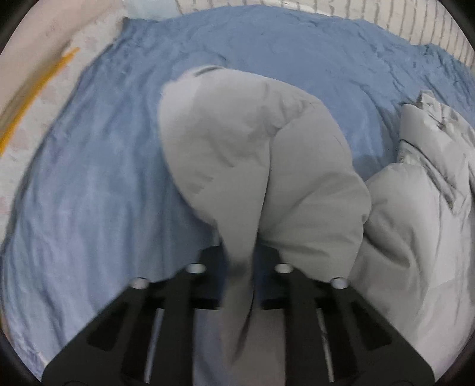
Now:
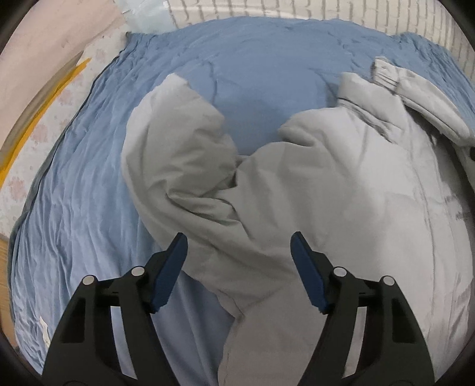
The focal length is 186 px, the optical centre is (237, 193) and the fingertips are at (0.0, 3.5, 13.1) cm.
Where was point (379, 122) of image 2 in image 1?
[448, 188]
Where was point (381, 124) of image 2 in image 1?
[448, 191]
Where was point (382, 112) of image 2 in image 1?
[452, 175]
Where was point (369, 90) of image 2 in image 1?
[442, 142]
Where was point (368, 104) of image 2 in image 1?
[440, 162]
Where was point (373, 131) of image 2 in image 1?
[443, 202]
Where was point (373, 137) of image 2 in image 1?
[444, 215]
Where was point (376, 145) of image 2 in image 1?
[446, 226]
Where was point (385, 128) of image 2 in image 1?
[452, 196]
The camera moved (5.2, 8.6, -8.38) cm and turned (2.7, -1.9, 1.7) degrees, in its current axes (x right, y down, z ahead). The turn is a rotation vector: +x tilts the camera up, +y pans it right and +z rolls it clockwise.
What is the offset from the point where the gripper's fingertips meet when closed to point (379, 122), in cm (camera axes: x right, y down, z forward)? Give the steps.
In image 1: (448, 188)
Lens distortion: too large to triangulate
Depth ≈ 18.2 cm
Right of the camera ≈ 19.2 cm
Down from the camera ≈ -9.7 cm
From the fingertips = (right, down, depth) - fingertips = (19.2, -9.7, 18.2) - (0.0, 3.5, 13.1) = (19.2, -13.2, 5.1) cm
Would the fingertips close on that exact spot? no
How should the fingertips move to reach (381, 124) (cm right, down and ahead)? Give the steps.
In image 1: (448, 191)
Lens distortion: too large to triangulate
Depth ≈ 18.0 cm
Right of the camera ≈ 19.2 cm
Down from the camera ≈ -9.3 cm
From the fingertips = (right, down, depth) - fingertips = (19.2, -9.3, 18.0) - (0.0, 3.5, 13.1) = (19.2, -12.8, 4.9) cm
Would the fingertips close on that exact spot? no
